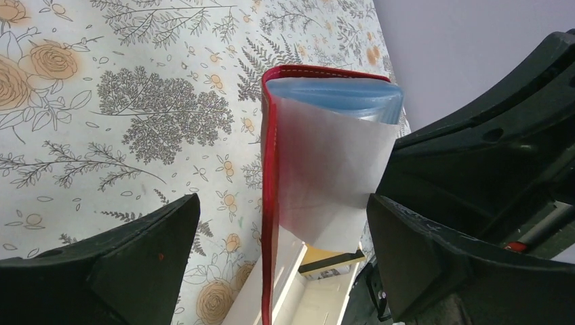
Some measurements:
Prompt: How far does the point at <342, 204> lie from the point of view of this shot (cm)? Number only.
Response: 14.5

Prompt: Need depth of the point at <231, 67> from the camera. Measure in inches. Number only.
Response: 13.3

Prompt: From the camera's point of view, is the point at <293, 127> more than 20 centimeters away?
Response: No

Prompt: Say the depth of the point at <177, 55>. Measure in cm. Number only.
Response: 28.9

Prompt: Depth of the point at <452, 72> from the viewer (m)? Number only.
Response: 0.670

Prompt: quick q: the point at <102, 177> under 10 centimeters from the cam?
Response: No

